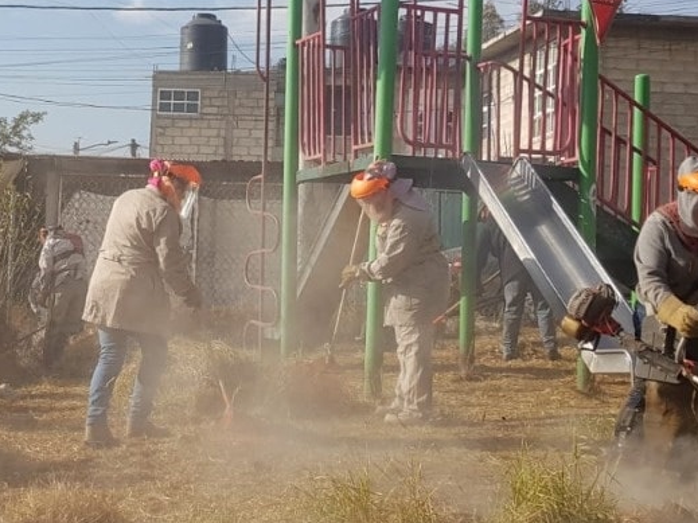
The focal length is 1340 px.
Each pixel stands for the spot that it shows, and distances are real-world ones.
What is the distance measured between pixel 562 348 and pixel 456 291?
211 centimetres

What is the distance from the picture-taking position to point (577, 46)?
31.9ft

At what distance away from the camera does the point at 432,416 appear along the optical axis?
313 inches

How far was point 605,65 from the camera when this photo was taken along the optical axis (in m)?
19.9

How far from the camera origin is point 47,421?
8.25 meters

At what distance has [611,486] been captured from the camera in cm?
595

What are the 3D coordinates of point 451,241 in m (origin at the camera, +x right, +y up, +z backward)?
(1.36, 0.28, -18.59)

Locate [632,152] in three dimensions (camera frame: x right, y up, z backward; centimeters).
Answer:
(200, 78, -994)

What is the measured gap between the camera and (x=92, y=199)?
19.3 meters

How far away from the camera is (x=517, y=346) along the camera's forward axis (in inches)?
437

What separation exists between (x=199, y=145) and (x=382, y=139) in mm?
28674

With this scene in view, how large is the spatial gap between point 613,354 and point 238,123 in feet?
107

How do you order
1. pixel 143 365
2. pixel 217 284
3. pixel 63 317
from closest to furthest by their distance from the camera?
pixel 143 365
pixel 63 317
pixel 217 284

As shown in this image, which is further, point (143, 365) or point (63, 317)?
point (63, 317)

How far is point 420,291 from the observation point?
7.84 metres

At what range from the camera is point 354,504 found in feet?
15.8

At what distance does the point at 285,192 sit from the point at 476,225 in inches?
59.4

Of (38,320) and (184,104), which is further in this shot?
(184,104)

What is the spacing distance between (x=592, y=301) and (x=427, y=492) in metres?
1.16

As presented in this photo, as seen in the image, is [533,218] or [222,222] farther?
[222,222]

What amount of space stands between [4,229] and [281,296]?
8.86 feet

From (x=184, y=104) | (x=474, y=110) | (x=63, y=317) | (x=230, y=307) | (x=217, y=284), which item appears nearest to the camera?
(x=474, y=110)

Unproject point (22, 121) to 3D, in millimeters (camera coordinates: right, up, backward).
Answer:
(-8151, 3506, -32784)
